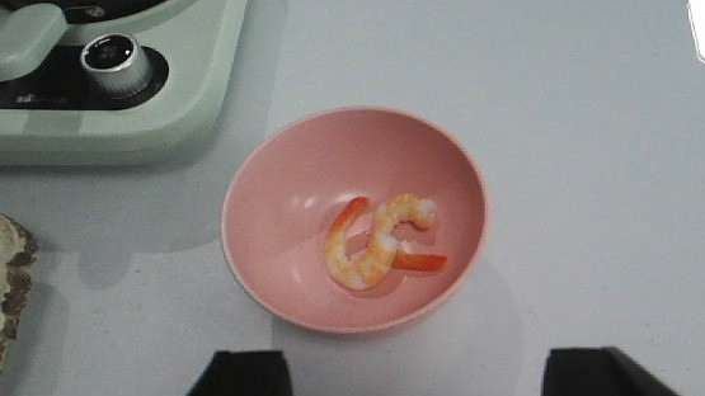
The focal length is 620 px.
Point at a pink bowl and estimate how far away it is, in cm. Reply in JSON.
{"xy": [334, 156], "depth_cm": 36.0}
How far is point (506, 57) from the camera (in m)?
0.450
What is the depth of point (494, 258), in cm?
36.6
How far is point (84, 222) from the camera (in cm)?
38.7
